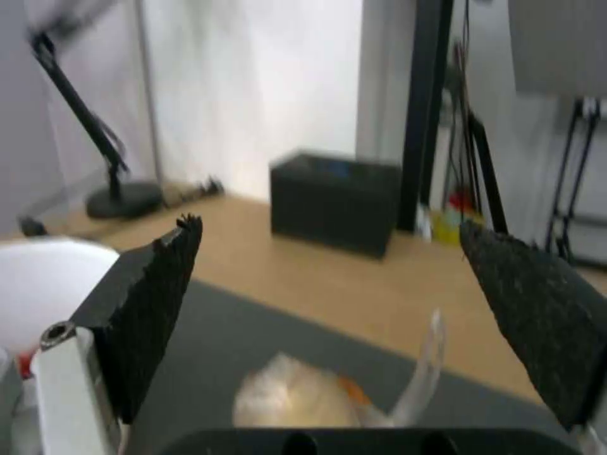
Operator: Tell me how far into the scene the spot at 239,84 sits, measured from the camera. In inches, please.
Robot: approx. 25.6in
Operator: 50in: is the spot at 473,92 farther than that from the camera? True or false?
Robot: true
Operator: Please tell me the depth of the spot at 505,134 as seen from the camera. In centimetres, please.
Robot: approx. 224.5cm
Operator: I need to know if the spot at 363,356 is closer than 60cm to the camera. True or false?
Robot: true
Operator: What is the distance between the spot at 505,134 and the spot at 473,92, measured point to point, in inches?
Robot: approx. 12.8in
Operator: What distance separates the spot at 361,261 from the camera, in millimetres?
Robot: approx. 473mm
